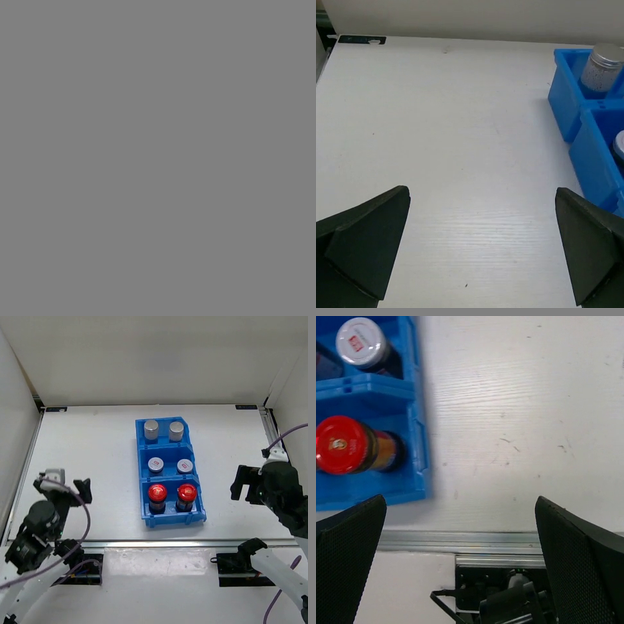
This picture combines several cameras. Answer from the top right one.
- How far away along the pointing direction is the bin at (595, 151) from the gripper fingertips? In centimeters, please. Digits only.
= 18.0
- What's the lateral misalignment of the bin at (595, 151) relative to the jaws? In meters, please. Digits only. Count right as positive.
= 0.161
